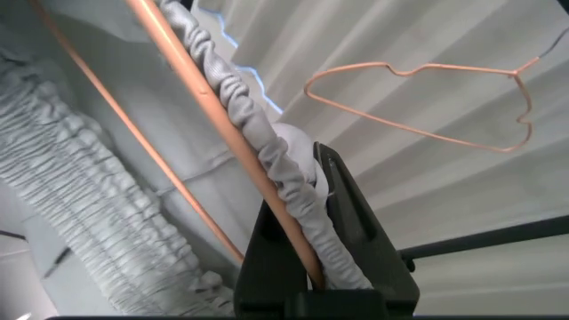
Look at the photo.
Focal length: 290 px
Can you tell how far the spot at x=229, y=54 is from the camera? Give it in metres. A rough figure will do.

1.53 metres

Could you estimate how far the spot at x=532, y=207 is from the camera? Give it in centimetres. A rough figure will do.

88 centimetres

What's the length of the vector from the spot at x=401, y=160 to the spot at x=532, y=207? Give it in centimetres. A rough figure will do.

41 centimetres

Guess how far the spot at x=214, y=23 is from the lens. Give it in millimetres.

1580 millimetres

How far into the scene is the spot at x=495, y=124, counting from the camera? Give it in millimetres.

859 millimetres

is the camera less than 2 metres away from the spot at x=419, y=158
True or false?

true

